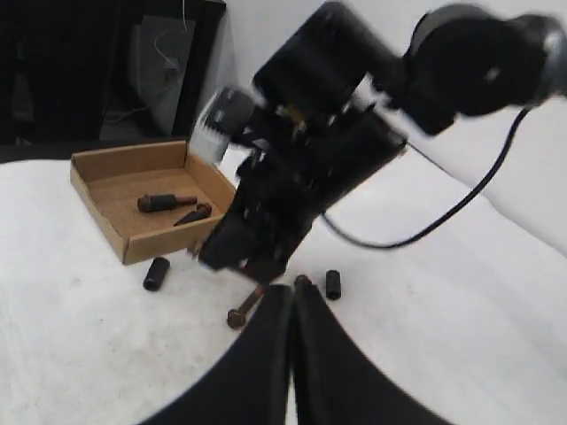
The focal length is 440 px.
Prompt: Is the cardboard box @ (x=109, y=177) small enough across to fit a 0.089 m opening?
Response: no

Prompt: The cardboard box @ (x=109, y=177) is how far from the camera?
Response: around 0.548 m

